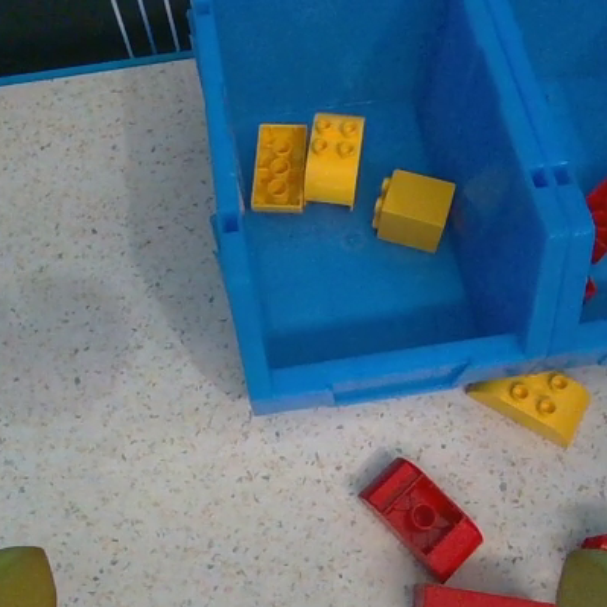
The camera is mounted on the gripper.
Question: If this image were a map with north pointing down, which of the red lego seen at <423, 518> or the yellow brick seen at <335, 137> would lie further north?
Answer: the red lego

Question: To come at the red lego seen at <423, 518> from its side facing the gripper, should you approach it from its left or right, in the camera's view?
Answer: left

Question: If the wrist camera were remounted upside down, on which side of the gripper would the yellow lego seen at <413, 204> show up in its photos, left or right?
Answer: left

